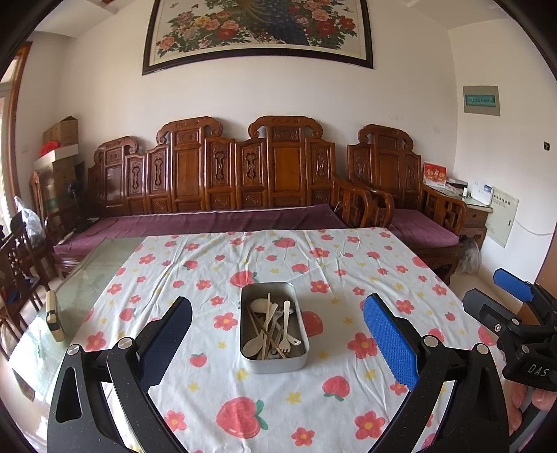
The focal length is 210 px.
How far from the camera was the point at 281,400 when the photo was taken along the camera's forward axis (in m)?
0.283

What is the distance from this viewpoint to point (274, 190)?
1.448 metres

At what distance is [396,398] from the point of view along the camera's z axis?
0.842 ft

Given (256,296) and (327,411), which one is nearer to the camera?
(327,411)

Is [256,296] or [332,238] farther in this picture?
[332,238]

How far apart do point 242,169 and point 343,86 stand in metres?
0.994

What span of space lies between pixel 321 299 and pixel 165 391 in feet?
1.358

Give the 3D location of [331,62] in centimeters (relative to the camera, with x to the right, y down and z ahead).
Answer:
(39.9, -129.6, 116.2)

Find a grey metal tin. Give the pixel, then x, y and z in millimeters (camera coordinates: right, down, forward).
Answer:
(273, 362), at (-7, 209, 313)

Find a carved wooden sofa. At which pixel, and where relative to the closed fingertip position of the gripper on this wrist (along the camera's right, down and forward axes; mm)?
[244, 174], offset (-233, -462, 1282)

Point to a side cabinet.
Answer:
(477, 213)

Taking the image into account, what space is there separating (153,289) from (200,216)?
2.850 feet

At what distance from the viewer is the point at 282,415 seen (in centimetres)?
25.7

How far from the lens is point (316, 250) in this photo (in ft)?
2.408

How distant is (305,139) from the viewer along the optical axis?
137.3 cm

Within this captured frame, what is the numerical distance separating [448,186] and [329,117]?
3.979ft

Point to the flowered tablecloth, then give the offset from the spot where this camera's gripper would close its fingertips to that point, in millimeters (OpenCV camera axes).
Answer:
(313,265), offset (110, 52, 521)

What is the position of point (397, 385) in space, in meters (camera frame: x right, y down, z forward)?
(0.222, 0.277, 0.281)

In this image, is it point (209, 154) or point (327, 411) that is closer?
point (327, 411)

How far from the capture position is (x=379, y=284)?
1.828ft

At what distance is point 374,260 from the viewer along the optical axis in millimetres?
671
